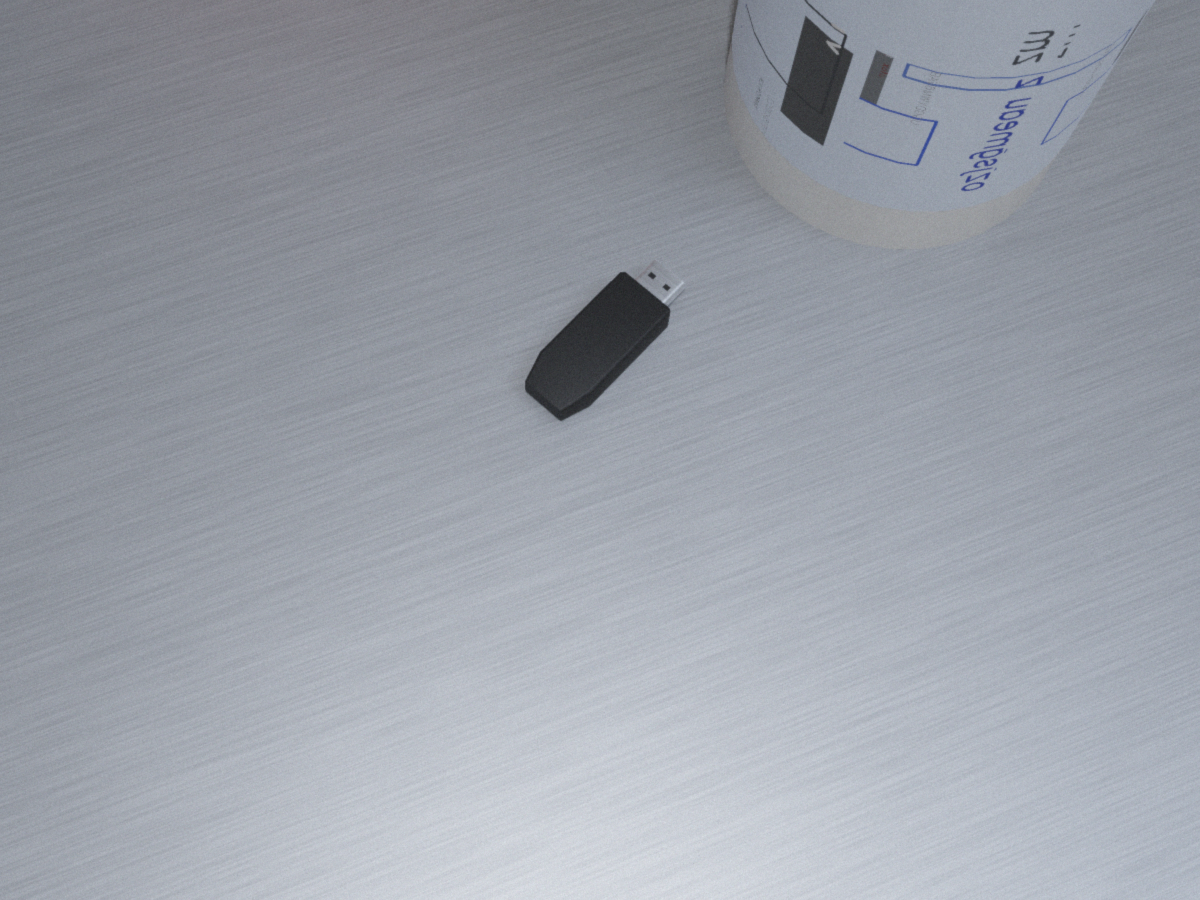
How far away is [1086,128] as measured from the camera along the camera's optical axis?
0.937 ft

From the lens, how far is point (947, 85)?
224 mm

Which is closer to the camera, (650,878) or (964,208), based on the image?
(650,878)

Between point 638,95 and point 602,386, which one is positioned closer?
point 602,386

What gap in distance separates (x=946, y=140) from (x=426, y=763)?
138mm

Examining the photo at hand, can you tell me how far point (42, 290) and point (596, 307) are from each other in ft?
0.345

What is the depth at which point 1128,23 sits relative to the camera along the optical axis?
0.221 metres

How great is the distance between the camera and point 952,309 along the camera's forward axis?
0.271 meters

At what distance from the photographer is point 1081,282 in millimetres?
274

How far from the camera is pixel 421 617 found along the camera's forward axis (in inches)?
9.74

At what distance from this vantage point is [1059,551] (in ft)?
0.837

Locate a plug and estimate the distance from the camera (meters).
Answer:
(603, 340), 0.259 meters

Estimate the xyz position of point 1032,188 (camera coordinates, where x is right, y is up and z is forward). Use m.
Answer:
(0.084, 0.051, 0.273)

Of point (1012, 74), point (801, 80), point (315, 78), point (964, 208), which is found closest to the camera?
point (1012, 74)

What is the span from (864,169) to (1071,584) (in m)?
0.083

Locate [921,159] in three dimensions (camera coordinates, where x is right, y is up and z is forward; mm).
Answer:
(56, 50, 244)

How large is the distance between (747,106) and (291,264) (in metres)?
0.092

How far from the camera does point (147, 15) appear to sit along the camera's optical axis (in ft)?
0.945
